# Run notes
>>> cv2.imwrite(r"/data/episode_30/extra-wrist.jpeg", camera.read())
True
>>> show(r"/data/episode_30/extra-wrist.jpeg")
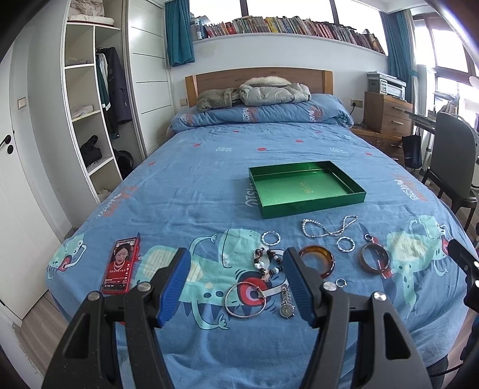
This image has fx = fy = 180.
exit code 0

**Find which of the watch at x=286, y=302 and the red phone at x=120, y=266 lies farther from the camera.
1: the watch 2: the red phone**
2

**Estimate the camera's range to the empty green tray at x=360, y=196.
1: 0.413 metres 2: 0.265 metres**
1

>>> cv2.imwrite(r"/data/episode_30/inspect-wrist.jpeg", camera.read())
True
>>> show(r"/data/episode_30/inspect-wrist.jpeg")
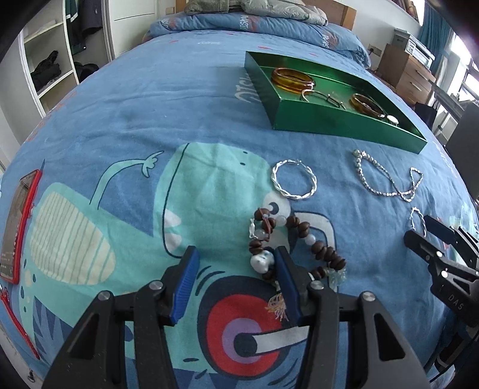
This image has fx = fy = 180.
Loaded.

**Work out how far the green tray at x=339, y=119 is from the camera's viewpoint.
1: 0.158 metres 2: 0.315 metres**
1

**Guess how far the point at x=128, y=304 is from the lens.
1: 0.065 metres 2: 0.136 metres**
1

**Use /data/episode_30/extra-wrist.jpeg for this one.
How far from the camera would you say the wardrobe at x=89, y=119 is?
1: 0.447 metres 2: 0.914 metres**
2

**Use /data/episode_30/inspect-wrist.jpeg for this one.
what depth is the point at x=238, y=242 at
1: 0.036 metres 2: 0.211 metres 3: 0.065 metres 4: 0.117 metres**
4

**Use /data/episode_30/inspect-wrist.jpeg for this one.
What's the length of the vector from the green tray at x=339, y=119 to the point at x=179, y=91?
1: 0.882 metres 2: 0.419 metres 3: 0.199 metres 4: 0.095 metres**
3

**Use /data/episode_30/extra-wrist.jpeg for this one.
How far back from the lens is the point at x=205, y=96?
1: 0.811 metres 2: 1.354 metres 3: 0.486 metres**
2

